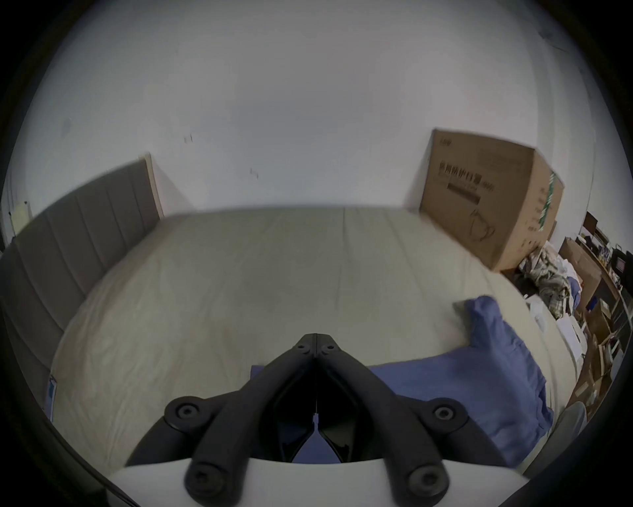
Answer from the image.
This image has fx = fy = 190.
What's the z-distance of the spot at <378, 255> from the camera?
Close to 55.6 centimeters.
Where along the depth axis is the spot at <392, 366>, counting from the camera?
That's 26.8 centimeters.
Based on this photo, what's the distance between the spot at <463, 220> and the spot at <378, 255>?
Around 49.2 centimeters, point to point.
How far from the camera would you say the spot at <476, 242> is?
The spot at <476, 242> sits about 58.1 centimeters away.
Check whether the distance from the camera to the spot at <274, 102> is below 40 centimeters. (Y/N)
N
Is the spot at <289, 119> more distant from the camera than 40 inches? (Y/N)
N
